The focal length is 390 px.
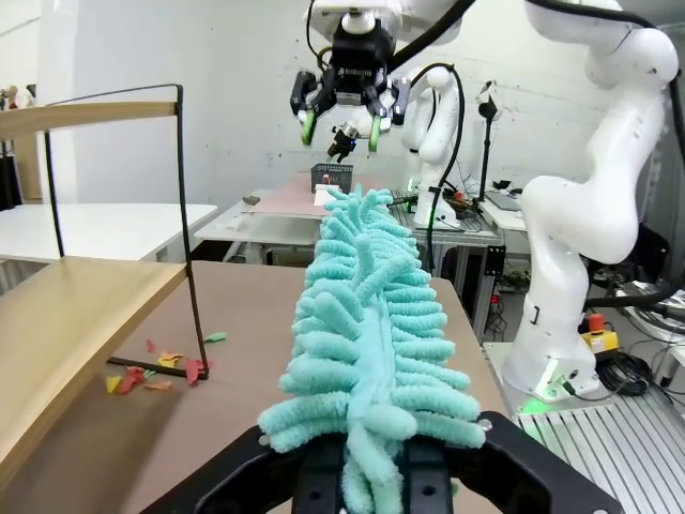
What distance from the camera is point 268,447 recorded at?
0.308 ft

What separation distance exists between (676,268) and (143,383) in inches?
142.44

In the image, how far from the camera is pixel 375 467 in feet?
0.267

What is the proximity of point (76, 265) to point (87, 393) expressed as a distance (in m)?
0.171

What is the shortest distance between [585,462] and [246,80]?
3343 millimetres

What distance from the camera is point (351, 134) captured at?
1786 mm

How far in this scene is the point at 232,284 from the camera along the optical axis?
749 mm

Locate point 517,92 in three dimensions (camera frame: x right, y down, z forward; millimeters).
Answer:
(1505, -1468, 2890)

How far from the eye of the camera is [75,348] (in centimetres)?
25.2

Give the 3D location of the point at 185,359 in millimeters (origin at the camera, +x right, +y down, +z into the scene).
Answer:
(-224, 137, 512)

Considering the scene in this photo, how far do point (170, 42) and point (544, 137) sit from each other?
3096 mm

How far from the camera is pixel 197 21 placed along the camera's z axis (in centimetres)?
244.6

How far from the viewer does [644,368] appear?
67.7cm

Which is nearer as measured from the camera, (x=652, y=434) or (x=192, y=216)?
(x=652, y=434)

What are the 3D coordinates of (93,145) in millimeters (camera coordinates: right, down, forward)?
(-1200, -568, 1539)

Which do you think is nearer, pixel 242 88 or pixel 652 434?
pixel 652 434

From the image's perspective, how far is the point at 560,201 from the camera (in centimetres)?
57.4

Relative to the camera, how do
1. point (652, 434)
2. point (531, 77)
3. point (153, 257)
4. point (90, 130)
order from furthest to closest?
point (531, 77) → point (90, 130) → point (153, 257) → point (652, 434)

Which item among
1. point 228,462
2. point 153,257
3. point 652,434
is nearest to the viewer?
point 228,462

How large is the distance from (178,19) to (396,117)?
258.0 cm

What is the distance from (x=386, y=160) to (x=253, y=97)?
126.6 cm

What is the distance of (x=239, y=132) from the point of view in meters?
3.130

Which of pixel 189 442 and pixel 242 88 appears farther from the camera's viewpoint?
pixel 242 88
